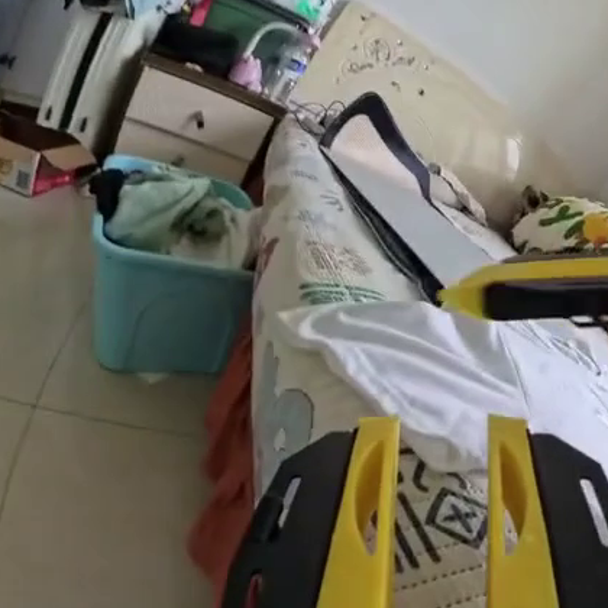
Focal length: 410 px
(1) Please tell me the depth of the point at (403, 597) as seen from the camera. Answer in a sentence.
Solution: It's 14.1 centimetres away.
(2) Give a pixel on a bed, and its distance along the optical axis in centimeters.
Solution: (320, 249), 48.0 centimetres
